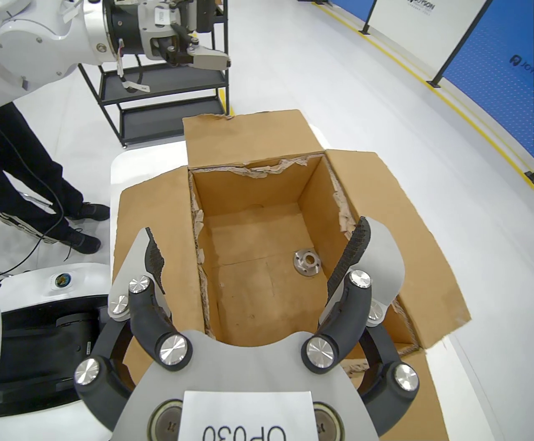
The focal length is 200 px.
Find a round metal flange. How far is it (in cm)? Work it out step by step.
Pixel: (306, 262)
Endpoints: (293, 262), (321, 262)
Apparent size = 321 − 293 = 28 px
Real size ≈ 5.7 cm
Depth = focal length × real size ÷ apparent size = 200 × 5.7 ÷ 28 = 40.7 cm
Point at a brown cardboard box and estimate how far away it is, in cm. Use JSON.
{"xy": [228, 293], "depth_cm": 38.3}
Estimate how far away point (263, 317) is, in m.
0.366
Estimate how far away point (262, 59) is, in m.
2.091
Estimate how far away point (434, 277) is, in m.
0.250
